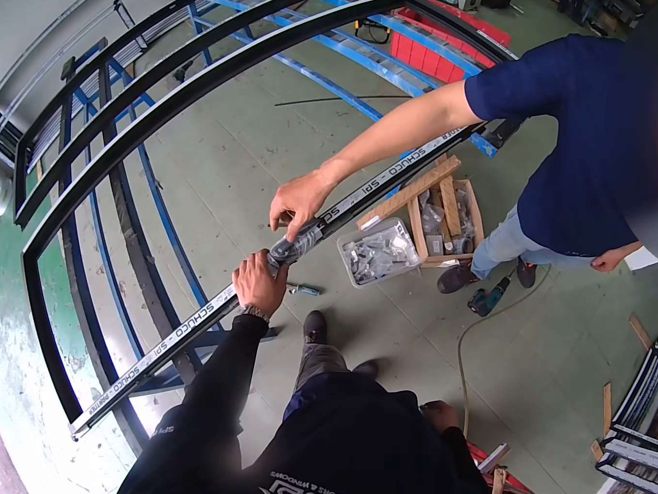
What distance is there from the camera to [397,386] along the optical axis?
130.1cm

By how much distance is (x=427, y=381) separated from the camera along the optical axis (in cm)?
128.7

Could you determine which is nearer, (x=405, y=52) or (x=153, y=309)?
(x=153, y=309)

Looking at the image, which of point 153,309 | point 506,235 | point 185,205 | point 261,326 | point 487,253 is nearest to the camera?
point 261,326

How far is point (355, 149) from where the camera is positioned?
48.7 cm

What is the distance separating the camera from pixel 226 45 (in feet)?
6.875

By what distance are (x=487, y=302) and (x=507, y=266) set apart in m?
0.377

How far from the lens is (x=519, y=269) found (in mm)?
1369

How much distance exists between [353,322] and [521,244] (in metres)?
0.877

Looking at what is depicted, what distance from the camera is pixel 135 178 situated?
1.722 metres

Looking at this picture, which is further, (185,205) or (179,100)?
(185,205)

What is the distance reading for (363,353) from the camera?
137.7 centimetres

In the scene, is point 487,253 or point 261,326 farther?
point 487,253

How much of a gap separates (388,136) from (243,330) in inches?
15.91

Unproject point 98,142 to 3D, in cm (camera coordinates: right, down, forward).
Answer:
(-88.5, -41.6, 84.4)

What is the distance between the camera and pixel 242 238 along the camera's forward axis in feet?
5.086

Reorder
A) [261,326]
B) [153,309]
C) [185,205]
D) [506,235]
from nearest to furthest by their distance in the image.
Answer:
[261,326]
[153,309]
[506,235]
[185,205]

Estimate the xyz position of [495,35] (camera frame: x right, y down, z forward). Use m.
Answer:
(1.108, -1.473, 1.428)

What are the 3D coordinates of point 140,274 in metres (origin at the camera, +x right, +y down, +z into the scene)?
(-0.513, 0.065, 0.696)

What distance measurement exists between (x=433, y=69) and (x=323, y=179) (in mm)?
1911

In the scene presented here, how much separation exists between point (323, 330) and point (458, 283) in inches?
27.53

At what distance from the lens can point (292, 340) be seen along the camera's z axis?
4.556ft

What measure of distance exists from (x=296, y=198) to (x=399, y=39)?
76.66 inches
